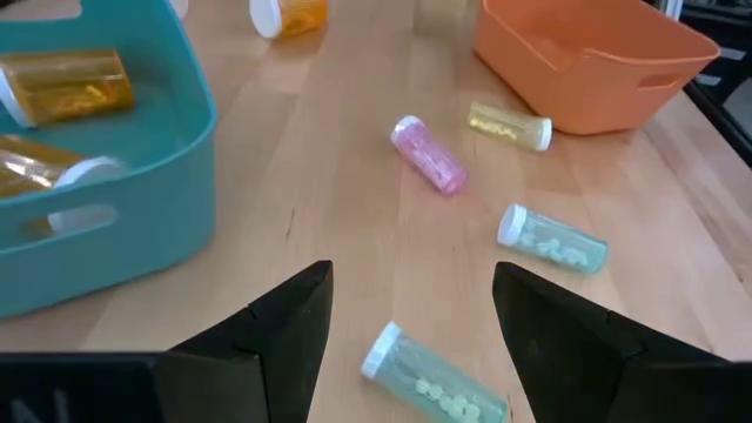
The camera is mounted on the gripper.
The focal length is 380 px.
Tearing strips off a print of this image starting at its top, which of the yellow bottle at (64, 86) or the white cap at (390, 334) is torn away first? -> the yellow bottle
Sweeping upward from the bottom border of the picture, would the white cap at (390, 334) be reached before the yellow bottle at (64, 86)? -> yes
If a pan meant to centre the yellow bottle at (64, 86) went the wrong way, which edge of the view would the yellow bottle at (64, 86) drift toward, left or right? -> left
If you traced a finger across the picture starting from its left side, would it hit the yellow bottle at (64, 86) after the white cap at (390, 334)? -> no
